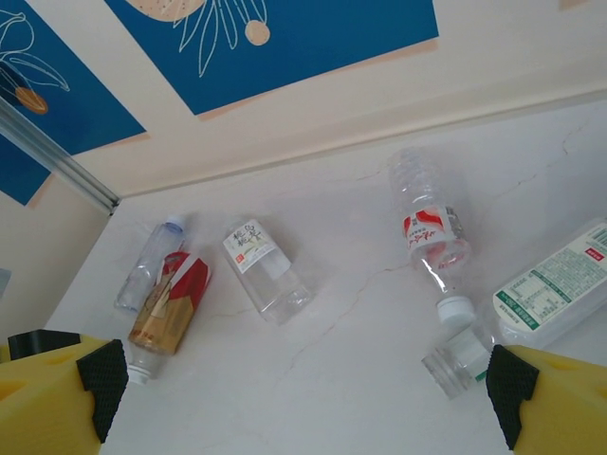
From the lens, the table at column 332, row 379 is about 40.0 centimeters away.
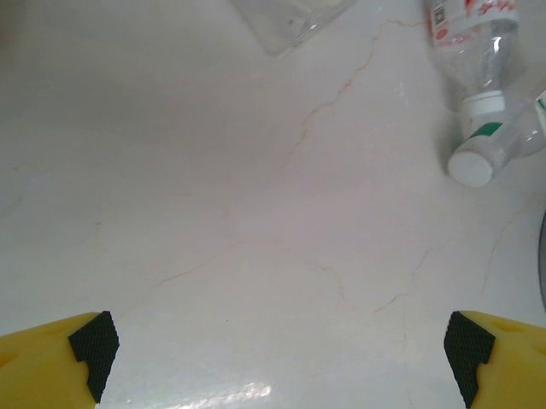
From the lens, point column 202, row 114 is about 19.9 centimeters away.
